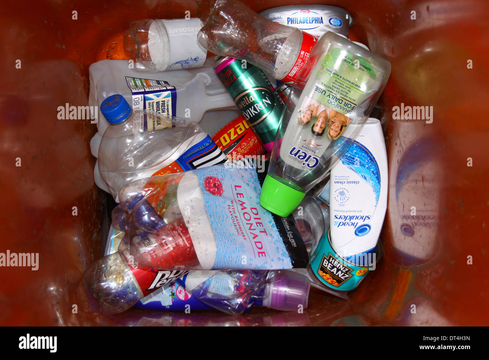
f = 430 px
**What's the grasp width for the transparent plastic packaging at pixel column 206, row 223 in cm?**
11.8

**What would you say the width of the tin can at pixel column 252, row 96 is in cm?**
5.2

